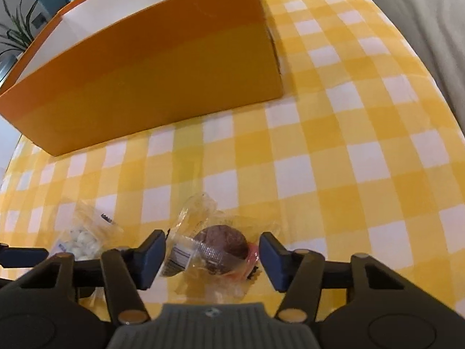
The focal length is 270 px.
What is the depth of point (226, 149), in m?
0.224
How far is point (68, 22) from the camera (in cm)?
34.8
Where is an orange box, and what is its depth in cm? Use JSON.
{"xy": [172, 40], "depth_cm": 18.1}
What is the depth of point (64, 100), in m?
0.228
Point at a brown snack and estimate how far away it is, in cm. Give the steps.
Location: (224, 247)
Edge pixels: (212, 225), (233, 269)
Size in the image = √((233 - 212)² + (269 - 225)²) = 49 px
Actual size ≈ 2.6 cm
Depth = focal length × actual size / size in the image = 270 × 2.6 / 49 = 14.3 cm
